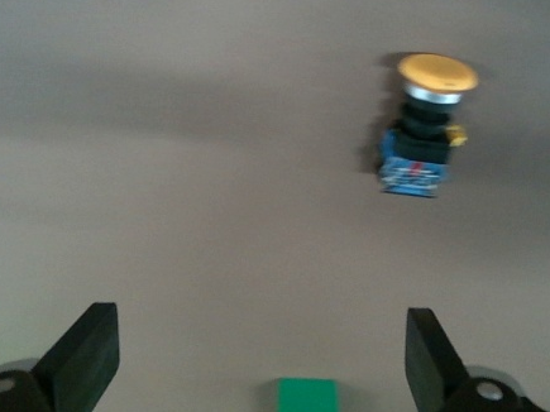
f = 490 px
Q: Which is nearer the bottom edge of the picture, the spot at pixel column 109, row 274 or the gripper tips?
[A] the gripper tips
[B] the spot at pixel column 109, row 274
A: [A] the gripper tips
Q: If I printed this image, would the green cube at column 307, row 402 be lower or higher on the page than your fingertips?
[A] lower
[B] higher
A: [A] lower
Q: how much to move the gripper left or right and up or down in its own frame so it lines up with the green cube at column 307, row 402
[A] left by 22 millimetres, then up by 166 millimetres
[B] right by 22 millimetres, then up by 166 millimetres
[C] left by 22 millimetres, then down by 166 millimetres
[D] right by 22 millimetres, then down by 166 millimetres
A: [D] right by 22 millimetres, then down by 166 millimetres
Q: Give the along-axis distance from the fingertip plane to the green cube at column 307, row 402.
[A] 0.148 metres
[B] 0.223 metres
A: [B] 0.223 metres
